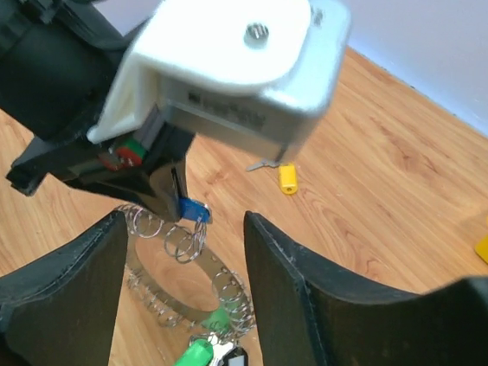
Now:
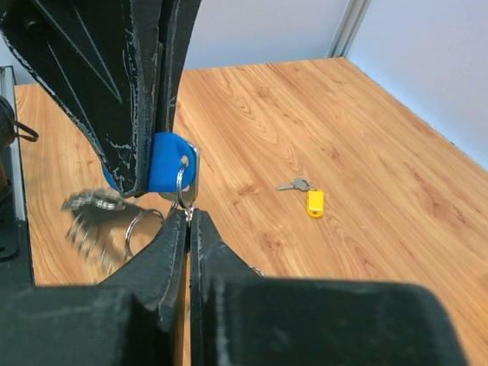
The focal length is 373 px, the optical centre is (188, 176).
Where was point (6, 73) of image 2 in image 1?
out of view
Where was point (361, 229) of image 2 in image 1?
[337, 198]
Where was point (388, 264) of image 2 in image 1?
[369, 230]
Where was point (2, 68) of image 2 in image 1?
out of view
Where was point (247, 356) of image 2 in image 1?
on the gripper
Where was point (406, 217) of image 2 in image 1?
[379, 176]
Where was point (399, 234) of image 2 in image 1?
[375, 196]
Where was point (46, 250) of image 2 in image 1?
hidden
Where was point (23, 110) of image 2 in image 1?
out of view
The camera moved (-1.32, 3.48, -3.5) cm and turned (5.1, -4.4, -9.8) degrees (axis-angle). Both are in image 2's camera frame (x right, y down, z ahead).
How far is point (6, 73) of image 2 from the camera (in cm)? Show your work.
Same point in image 1: out of view, so can't triangulate
Depth by eye: about 64.8 cm
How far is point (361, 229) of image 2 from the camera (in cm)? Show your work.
Same point in image 1: (337, 198)
Lens distortion: small
With the camera's turn undone = (337, 198) rotated by (-5.1, 4.4, 9.8) degrees = (364, 262)
Disparity in y = 262 - 229 = 33 px
Pixels from centre = 262 - 176 = 86 px
Depth = (focal length * move down - pixels from centre * move ahead) / disparity = (373 * 3.48 - 86 * (-3.5)) / 33 = (1298.04 - (-301)) / 33 = 1599.04 / 33 = 48.5 cm
